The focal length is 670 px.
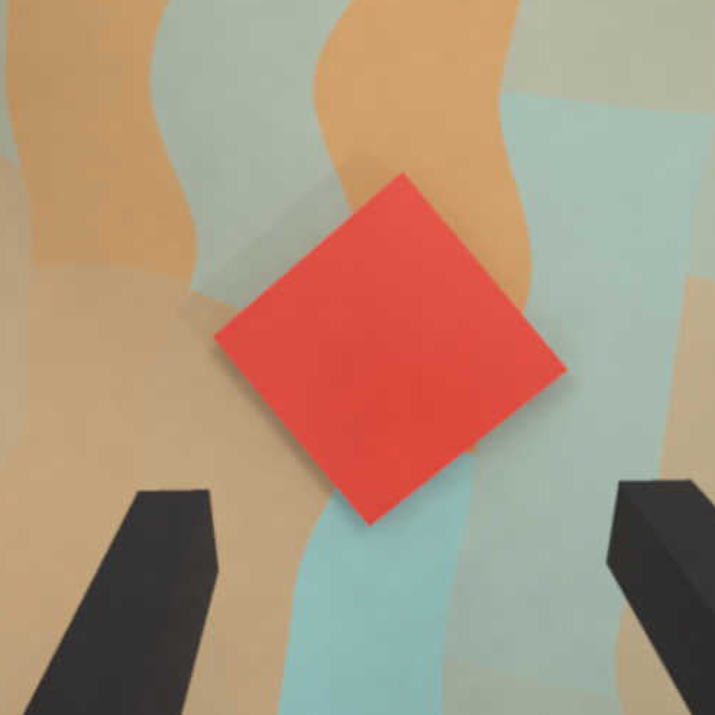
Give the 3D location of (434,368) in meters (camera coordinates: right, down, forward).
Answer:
(0.022, 0.003, 0.194)

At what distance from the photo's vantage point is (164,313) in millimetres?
207

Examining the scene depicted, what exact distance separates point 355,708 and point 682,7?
226 mm

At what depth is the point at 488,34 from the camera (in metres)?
0.196

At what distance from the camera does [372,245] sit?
0.194 meters

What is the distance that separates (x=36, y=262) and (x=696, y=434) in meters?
0.206

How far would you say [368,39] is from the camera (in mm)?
199

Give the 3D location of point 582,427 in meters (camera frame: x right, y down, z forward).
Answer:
(0.066, 0.021, 0.198)

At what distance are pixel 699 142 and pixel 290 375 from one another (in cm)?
13.3

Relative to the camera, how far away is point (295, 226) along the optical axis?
0.203 meters

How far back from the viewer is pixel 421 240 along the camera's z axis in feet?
0.633

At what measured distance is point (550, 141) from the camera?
19.6 centimetres

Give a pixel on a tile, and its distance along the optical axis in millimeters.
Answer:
(388, 350), 195 millimeters

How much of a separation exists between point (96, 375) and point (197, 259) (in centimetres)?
4.9

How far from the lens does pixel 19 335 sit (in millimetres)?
212
